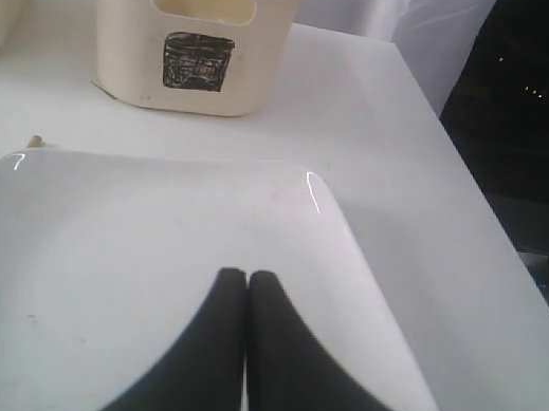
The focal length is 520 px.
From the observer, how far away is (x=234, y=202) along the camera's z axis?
15.56 inches

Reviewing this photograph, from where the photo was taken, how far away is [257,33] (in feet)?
1.385

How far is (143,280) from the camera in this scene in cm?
32.4

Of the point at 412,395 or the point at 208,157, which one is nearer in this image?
the point at 412,395

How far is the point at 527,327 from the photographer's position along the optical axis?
38.9 cm

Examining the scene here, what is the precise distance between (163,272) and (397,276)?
0.171 meters

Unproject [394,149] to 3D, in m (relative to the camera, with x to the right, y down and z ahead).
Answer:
(0.120, -0.057, 0.528)

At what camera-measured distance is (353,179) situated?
1.542ft

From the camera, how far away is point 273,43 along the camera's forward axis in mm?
437

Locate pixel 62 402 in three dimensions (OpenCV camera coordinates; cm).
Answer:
(-10.3, 9.6, 26.0)

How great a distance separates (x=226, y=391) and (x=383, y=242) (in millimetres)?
356

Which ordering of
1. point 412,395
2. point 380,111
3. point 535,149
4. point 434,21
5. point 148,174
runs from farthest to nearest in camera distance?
point 535,149
point 434,21
point 380,111
point 148,174
point 412,395

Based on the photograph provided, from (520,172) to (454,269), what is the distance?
974 mm

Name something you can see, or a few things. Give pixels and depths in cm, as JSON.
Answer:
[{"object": "white plate", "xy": [124, 241], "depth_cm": 34.3}]

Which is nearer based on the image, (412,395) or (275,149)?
(412,395)

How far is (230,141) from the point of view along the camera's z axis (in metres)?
0.466

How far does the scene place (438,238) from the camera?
0.440m

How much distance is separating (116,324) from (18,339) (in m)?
0.050
